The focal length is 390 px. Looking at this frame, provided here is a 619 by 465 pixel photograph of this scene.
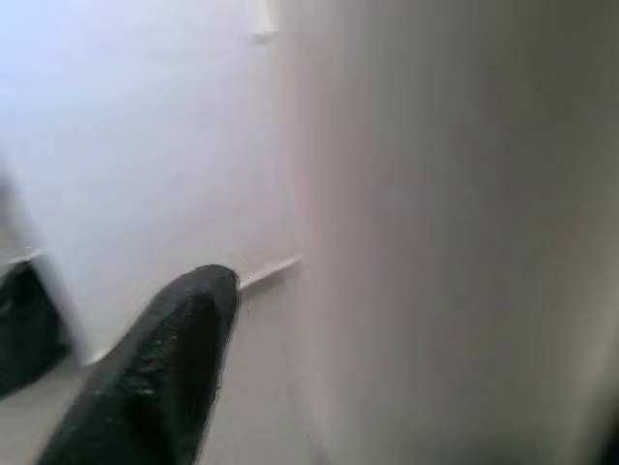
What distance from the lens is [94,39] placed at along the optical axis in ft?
2.703

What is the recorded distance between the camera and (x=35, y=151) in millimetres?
825

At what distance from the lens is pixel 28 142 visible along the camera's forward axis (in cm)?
81.7

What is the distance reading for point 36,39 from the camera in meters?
0.790

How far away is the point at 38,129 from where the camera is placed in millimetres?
820

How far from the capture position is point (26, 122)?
2.655 ft

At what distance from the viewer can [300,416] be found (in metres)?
0.893

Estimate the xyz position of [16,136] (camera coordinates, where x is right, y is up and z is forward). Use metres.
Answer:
(-0.605, 0.195, 0.807)

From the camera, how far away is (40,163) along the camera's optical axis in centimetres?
83.4

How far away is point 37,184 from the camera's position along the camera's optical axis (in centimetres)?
83.9
